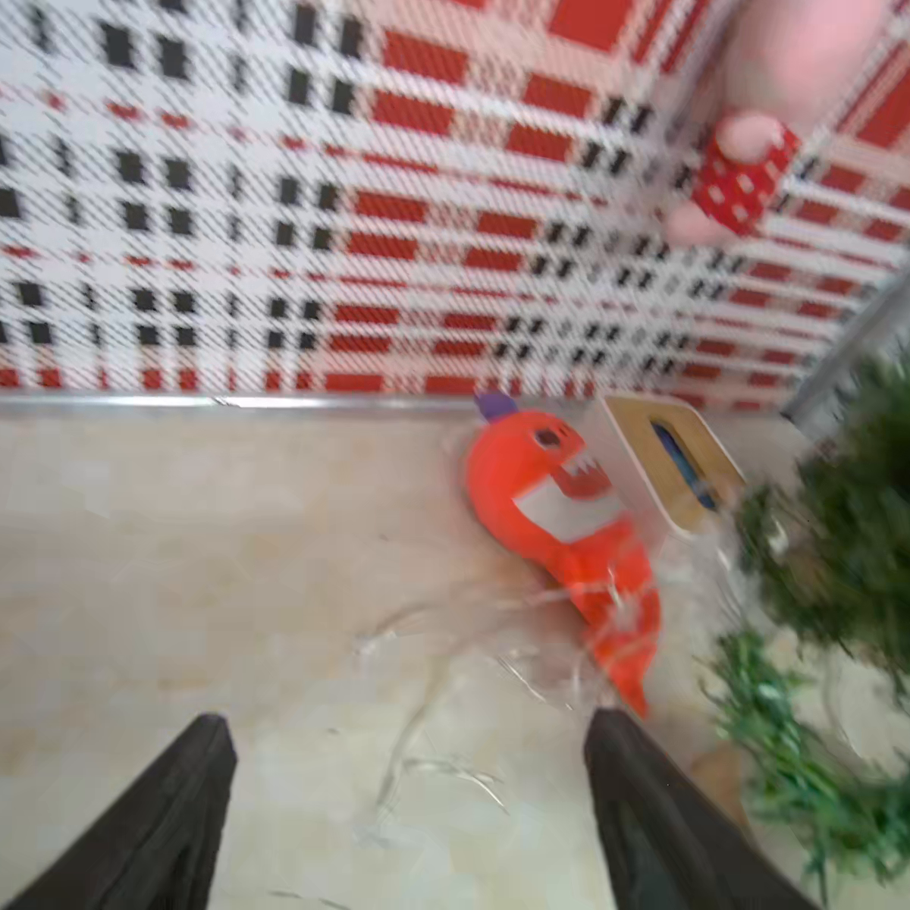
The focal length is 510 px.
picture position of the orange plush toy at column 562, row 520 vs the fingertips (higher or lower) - Higher.
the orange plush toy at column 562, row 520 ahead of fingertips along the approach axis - 245 millimeters.
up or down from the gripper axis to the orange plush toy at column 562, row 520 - Down.
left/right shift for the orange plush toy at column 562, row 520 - 111 millimeters to the right.
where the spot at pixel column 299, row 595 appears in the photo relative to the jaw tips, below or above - Above.
